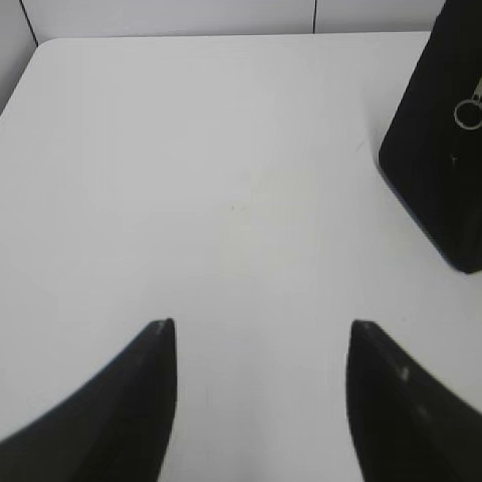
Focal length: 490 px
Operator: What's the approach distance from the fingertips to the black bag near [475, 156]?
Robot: 9.5 in from the fingertips.
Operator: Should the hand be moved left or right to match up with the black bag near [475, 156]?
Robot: That's right.
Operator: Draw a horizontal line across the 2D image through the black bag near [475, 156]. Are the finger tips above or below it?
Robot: The finger tips appear below the black bag near [475, 156] in the 2D image.
